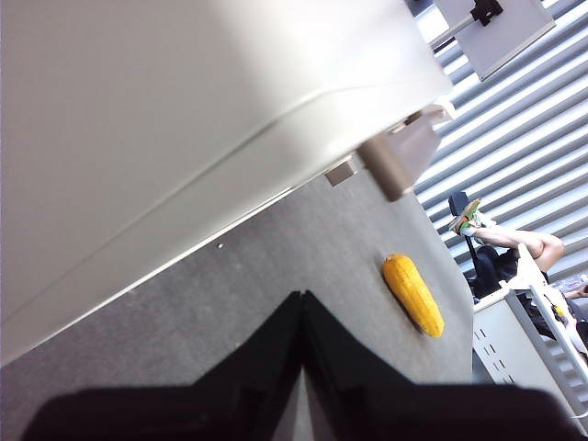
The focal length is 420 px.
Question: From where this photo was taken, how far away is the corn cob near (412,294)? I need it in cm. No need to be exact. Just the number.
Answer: 58

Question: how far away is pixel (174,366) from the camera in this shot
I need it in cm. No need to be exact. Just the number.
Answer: 27

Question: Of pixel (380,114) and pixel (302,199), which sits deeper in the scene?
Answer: pixel (302,199)

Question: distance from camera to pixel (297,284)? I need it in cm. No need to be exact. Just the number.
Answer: 42

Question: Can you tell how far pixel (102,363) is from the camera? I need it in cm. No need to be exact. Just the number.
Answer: 24

